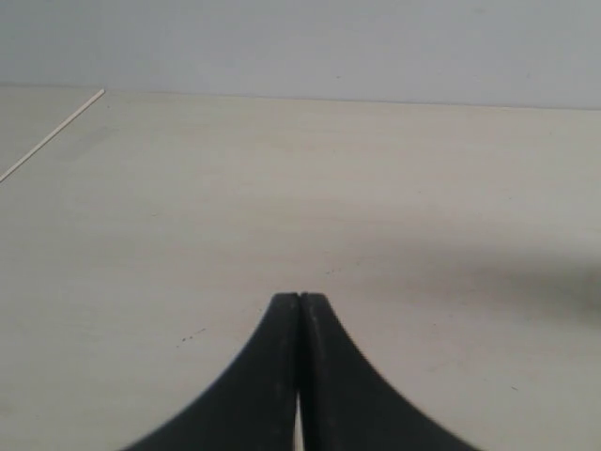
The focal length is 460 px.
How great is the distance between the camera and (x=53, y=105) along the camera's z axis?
64.3 cm

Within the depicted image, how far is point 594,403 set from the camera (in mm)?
284

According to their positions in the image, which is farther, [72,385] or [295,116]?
[295,116]

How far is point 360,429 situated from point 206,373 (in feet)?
0.86

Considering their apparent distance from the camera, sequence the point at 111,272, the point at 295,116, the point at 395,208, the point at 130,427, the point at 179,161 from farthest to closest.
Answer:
the point at 295,116
the point at 179,161
the point at 395,208
the point at 111,272
the point at 130,427

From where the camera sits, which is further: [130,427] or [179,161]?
[179,161]

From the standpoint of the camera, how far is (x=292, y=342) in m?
0.09

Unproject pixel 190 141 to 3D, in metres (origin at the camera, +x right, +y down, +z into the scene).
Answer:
(-0.131, -0.077, 0.560)

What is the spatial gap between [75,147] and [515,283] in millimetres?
487

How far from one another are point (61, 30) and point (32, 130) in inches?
6.08

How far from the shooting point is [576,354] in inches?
12.30

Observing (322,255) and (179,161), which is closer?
(322,255)

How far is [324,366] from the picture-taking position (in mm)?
81

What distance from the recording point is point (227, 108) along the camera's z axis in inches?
25.17

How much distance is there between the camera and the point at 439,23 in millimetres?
587

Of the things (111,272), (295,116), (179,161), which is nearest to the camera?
(111,272)

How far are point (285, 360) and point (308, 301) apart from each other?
0.03 meters

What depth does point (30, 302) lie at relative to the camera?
1.155 feet

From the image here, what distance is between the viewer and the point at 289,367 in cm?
8.2

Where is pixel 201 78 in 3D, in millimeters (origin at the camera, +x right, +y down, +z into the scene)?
(-138, -180, 660)

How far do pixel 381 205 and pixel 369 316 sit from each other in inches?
5.58

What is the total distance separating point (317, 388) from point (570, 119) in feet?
2.13

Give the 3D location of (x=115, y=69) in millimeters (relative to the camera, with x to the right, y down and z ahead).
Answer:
(-261, -193, 663)
